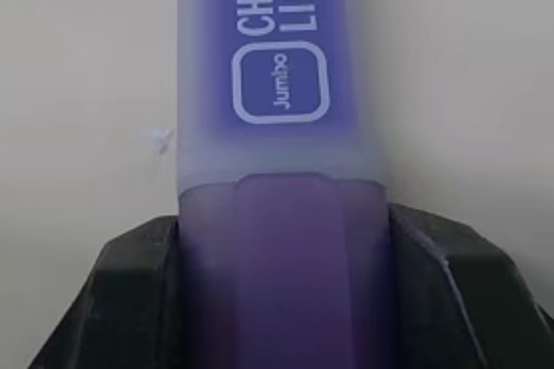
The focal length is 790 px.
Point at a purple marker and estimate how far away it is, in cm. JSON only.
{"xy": [283, 206], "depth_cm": 8.9}
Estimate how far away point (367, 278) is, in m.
0.085
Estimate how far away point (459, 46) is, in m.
0.124
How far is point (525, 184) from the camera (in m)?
0.114
